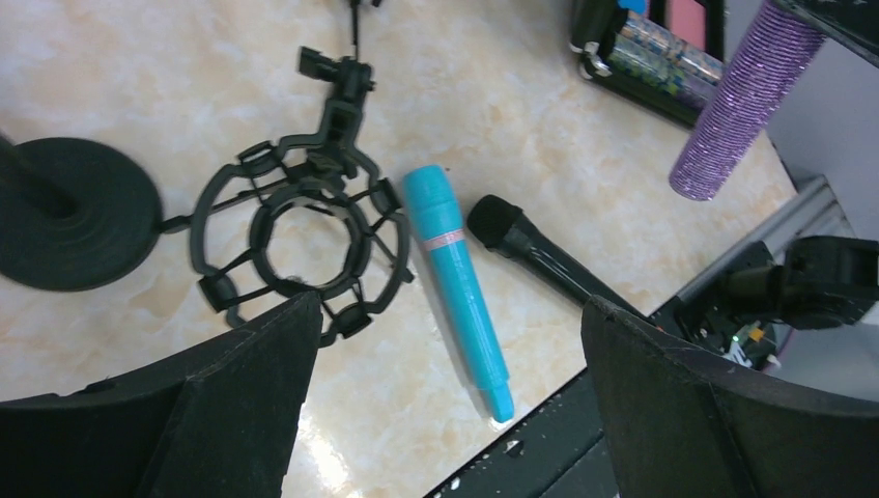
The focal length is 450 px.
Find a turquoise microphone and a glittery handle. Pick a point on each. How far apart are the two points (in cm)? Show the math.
Turquoise microphone: pixel (431, 204), depth ~ 38.2 cm
Glittery handle: pixel (783, 42), depth ~ 24.7 cm
Difference across the image ~ 21.5 cm
Depth difference = 38.2 - 24.7 = 13.5 cm
Distance = sqrt(difference across the image**2 + depth difference**2) = sqrt(21.5**2 + 13.5**2) = 25.4 cm
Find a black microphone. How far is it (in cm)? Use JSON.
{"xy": [502, 227], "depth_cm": 40.2}
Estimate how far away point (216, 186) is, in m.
0.20
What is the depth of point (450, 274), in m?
0.39
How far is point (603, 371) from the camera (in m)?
0.13
